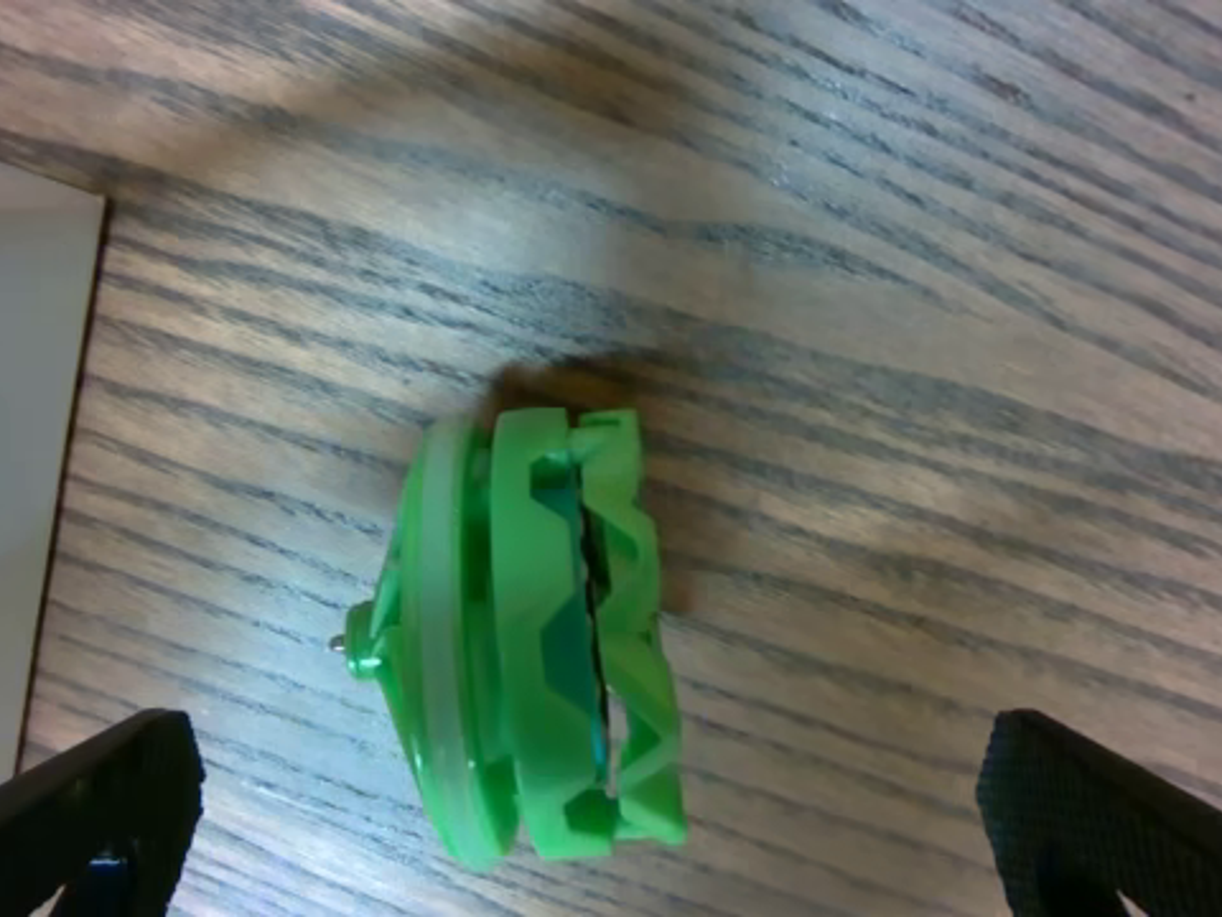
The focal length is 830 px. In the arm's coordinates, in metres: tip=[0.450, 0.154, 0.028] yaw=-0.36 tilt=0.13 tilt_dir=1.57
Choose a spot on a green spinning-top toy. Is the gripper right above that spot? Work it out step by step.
Green spinning-top toy: pixel (530, 635)
Spot straight below the gripper: (576, 758)
Error right in the image ~ -0.003 m
Error up in the image ~ 0.025 m
Image right, in the arm's axes = (cos(yaw), sin(yaw)) = (cos(-0.36), sin(-0.36)) = (0.936, -0.352)
Image up, in the arm's axes = (-sin(yaw), cos(yaw)) = (0.352, 0.936)
Move = error right * image right + error up * image up = -0.003 * (0.936, -0.352) + 0.025 * (0.352, 0.936) = (0.006, 0.024) m
Target = tip + move = (0.450, 0.154) + (0.006, 0.024) = (0.456, 0.178) m
Length of the move = sqrt(0.006**2 + 0.024**2) = 0.025 m
Lined up (within 0.02 m)? 0.025 >= 0.02, so no
